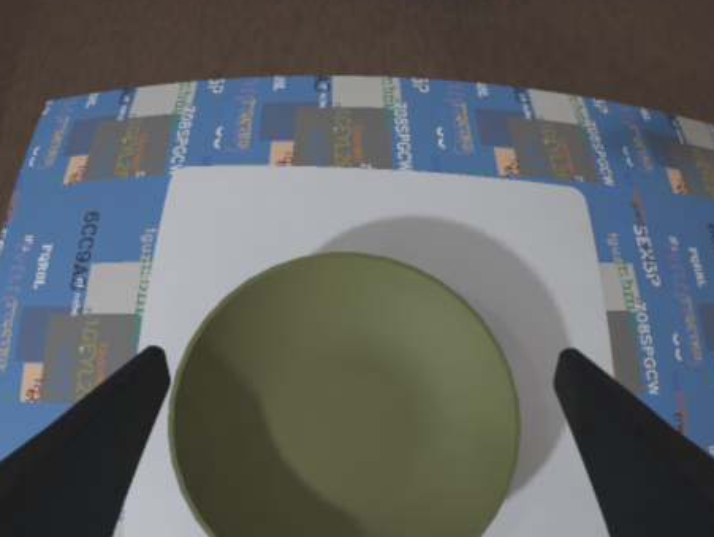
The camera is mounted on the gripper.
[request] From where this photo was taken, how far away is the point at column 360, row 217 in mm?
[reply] 300 mm
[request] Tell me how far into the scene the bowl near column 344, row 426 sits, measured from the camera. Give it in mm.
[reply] 245 mm
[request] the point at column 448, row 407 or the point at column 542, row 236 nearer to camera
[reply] the point at column 448, row 407
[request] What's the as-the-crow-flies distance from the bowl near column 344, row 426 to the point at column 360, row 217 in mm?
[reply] 128 mm
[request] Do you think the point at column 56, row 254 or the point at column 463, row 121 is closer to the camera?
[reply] the point at column 56, row 254
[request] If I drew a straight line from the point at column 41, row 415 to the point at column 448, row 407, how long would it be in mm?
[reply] 242 mm
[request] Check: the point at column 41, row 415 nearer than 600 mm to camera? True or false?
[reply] true
